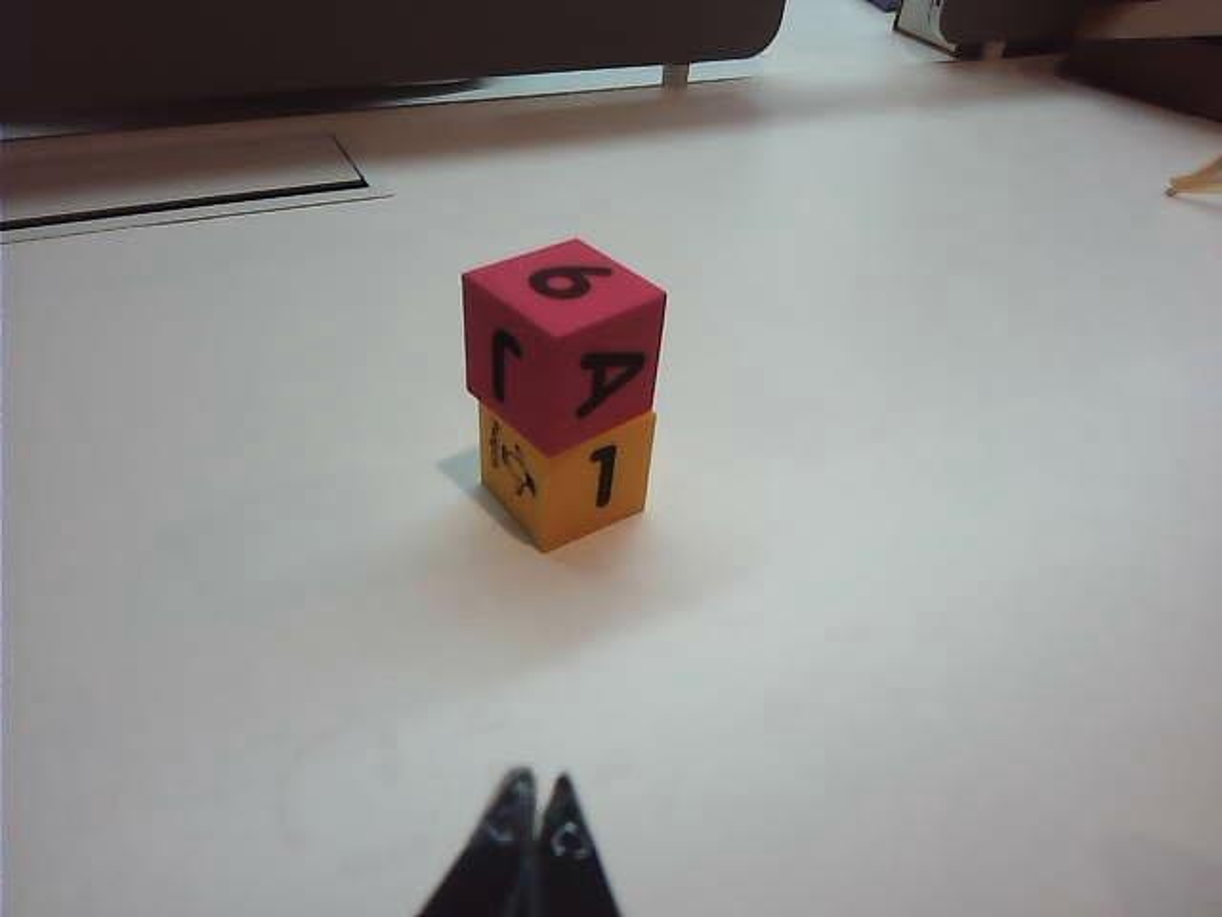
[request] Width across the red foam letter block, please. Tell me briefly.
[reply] 6.9 cm or so.
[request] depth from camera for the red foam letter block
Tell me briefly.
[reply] Maybe 27.8 cm.
